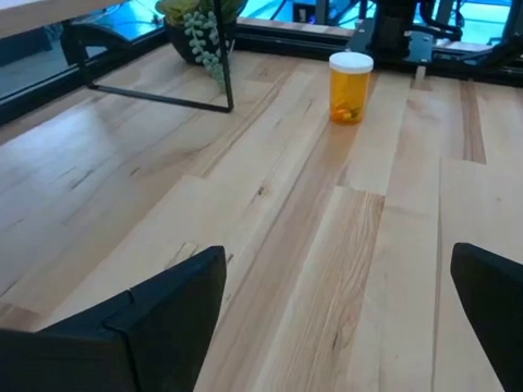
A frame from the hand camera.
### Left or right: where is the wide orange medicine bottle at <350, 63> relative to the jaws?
right

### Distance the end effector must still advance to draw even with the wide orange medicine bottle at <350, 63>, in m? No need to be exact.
0.29 m

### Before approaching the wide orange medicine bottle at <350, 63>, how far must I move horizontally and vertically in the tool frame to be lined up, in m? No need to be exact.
0.03 m right, 0.06 m up

